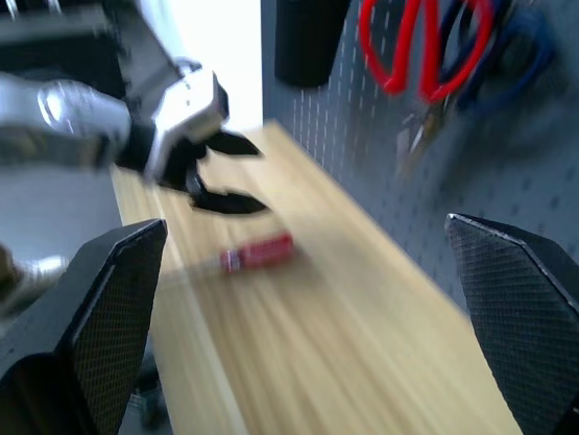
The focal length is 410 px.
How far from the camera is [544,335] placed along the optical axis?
0.232ft

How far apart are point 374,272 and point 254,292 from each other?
5.21 inches

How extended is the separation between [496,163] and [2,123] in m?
0.374

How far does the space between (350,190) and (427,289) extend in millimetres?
175

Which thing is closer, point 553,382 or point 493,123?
point 553,382

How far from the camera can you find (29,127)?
295 mm

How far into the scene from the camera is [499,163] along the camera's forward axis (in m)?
0.315

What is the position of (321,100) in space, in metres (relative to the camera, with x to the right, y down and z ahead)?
(0.043, -0.158, 0.550)

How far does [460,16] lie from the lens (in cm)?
27.2

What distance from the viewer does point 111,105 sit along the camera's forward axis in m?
0.338

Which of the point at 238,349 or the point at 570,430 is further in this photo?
the point at 238,349

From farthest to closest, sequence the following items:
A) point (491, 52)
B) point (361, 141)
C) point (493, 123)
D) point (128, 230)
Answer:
point (361, 141)
point (493, 123)
point (491, 52)
point (128, 230)

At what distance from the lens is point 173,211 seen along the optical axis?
1.710ft

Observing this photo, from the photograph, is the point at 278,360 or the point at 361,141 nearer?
the point at 278,360

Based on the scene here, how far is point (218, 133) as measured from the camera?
1.335 feet

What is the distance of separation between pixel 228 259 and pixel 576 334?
402 millimetres

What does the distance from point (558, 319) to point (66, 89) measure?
0.355m

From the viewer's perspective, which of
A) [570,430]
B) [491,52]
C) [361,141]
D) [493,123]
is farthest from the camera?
[361,141]

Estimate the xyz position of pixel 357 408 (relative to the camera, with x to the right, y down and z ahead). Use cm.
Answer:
(5.4, 15.5, 33.4)

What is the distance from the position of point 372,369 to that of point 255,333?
111mm

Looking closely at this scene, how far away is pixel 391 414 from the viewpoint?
331 millimetres

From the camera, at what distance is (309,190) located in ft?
1.855

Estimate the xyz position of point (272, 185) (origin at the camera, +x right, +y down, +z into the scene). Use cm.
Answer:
(-2.5, -4.6, 57.2)
